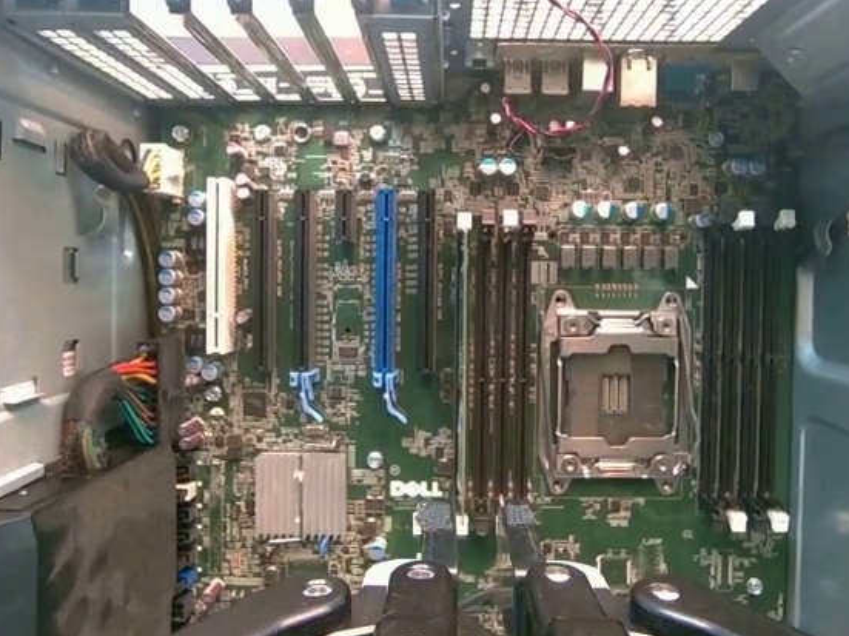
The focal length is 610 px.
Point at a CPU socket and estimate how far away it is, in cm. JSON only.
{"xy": [615, 421], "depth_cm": 30.6}
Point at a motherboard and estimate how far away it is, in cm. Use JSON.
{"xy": [447, 305], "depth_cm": 30.8}
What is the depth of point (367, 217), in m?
0.308
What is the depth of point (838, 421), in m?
0.274
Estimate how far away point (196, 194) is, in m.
0.300
